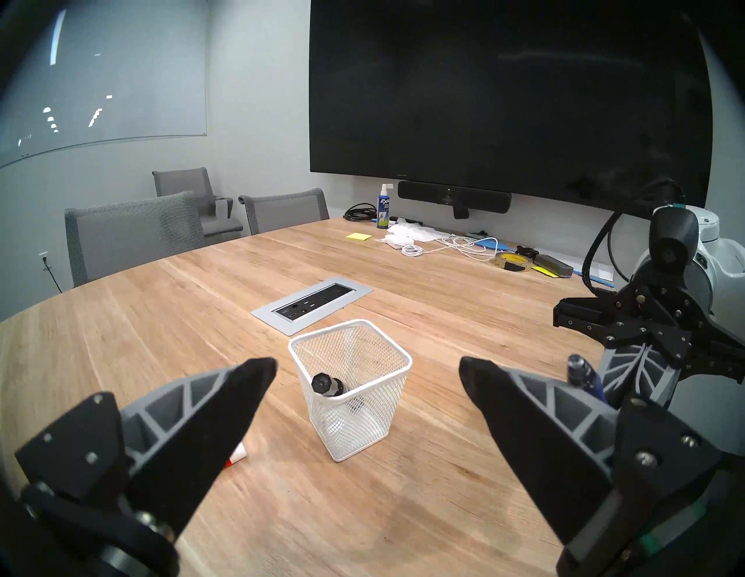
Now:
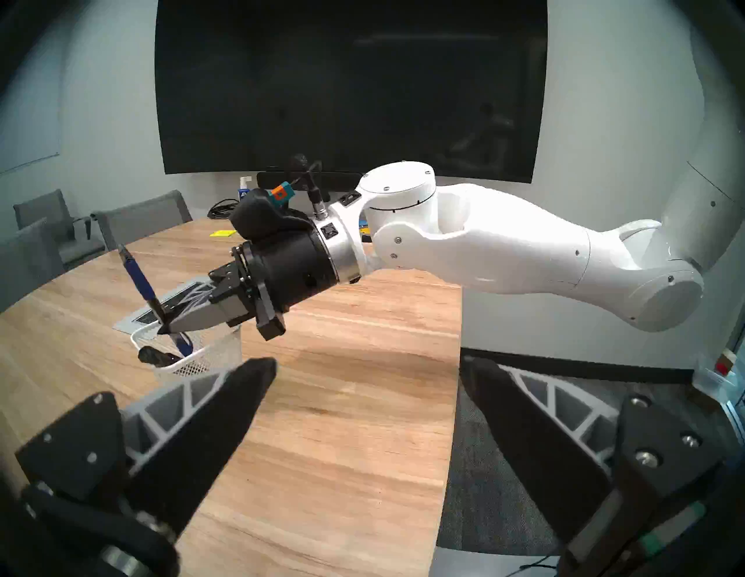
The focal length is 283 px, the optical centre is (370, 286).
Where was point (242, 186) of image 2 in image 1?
[383, 193]
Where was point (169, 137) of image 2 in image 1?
[318, 137]
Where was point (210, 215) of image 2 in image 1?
[346, 217]
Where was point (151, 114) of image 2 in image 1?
[302, 112]
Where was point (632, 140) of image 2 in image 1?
out of view
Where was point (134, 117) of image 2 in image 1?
[285, 113]
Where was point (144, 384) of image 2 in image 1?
[278, 385]
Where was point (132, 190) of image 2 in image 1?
[275, 182]
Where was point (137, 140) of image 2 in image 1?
[286, 135]
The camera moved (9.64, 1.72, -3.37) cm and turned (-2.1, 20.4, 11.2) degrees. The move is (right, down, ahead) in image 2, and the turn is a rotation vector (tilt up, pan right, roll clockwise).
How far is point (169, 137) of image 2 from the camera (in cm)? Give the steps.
Same point in image 1: (318, 137)
Lens distortion: too large to triangulate
Depth ≈ 118.0 cm
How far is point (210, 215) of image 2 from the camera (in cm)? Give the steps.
Same point in image 1: (346, 217)
Lens distortion: too large to triangulate
Depth ≈ 127.5 cm
